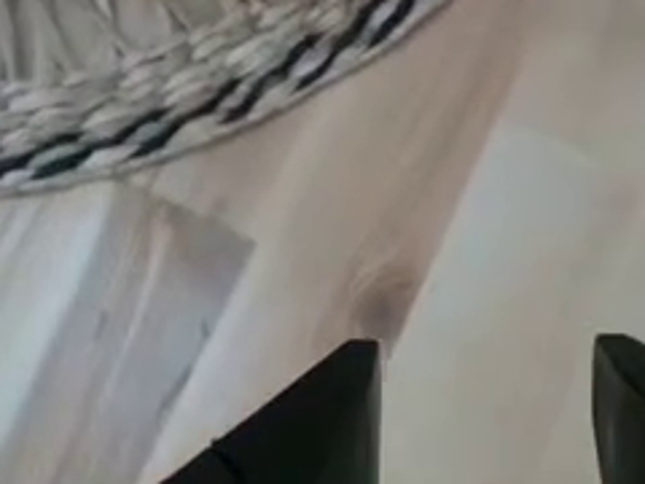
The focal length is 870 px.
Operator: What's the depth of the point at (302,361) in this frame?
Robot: Roughly 221 millimeters.
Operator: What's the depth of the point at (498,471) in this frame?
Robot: Roughly 211 millimeters.
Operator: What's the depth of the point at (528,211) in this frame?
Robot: Roughly 228 millimeters.
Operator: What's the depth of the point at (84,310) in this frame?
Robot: Roughly 226 millimeters.
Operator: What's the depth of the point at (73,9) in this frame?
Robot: Roughly 245 millimeters.
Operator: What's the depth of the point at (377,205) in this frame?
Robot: Roughly 230 millimeters.
